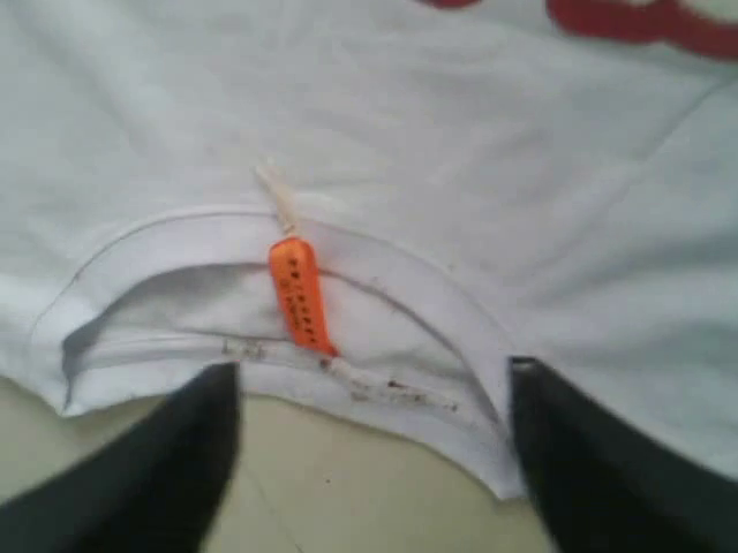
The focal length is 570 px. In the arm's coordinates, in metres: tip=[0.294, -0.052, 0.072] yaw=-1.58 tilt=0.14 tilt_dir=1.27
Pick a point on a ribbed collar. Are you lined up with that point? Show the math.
Ribbed collar: pixel (392, 259)
Going straight down, the gripper lands at: (404, 262)
Offset right in the image: about -0.004 m
Offset up in the image: about 0.001 m
Image right, in the arm's axes = (cos(yaw), sin(yaw)) = (cos(-1.58), sin(-1.58)) = (-0.009, -1.000)
Image up, in the arm's axes = (-sin(yaw), cos(yaw)) = (1.000, -0.009)
Move = offset right * image right + offset up * image up = -0.004 * (-0.009, -1.000) + 0.001 * (1.000, -0.009) = (0.001, 0.004) m
Goal = tip + move = (0.294, -0.052) + (0.001, 0.004) = (0.295, -0.048) m
Distance to move = sqrt(0.001^2 + 0.004^2) = 0.004 m
Lined up (within 0.02 m)? 0.004 < 0.02, so yes
